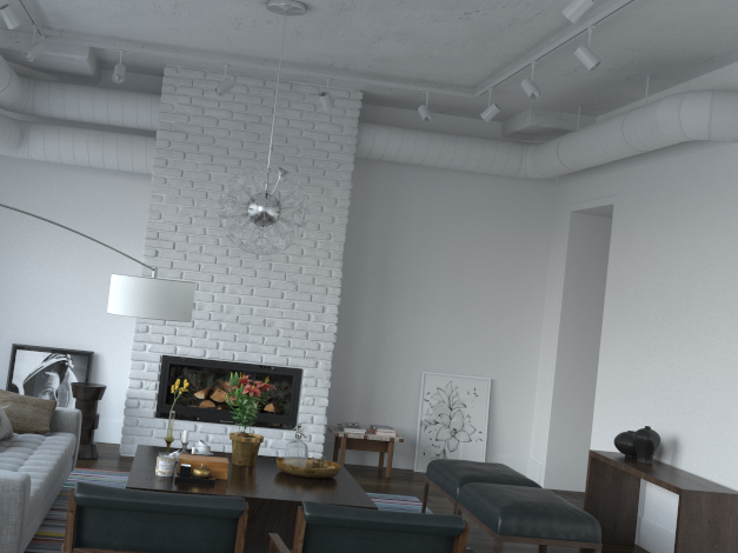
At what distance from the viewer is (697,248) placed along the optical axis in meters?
6.92

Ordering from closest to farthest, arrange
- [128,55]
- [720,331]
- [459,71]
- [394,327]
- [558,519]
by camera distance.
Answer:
[558,519] → [720,331] → [459,71] → [128,55] → [394,327]

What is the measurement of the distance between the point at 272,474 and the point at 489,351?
3.89 m

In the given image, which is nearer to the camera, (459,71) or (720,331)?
(720,331)

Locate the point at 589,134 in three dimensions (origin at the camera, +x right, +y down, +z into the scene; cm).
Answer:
(164, -106, 782)

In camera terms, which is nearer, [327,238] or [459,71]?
[459,71]

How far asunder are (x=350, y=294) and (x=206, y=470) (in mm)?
3904

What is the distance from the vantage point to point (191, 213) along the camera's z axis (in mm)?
8524

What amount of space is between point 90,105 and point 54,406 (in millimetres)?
2862

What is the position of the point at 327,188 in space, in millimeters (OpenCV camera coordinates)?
(-347, -736, 8728)

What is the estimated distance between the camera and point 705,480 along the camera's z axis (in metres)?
6.37

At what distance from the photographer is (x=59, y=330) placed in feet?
29.2

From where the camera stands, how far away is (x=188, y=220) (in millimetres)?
8516

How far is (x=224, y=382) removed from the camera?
28.2ft

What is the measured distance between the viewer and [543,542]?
5.62 m

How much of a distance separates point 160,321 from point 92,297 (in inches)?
34.0

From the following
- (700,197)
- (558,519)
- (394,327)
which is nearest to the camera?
(558,519)

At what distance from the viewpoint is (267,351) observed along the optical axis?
8.63 m

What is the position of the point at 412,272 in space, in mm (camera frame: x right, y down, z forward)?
(391, -39, 9453)

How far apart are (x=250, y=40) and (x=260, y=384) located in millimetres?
2600

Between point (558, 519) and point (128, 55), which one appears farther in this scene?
point (128, 55)

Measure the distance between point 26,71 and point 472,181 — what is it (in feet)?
13.2

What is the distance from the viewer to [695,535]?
5.92m
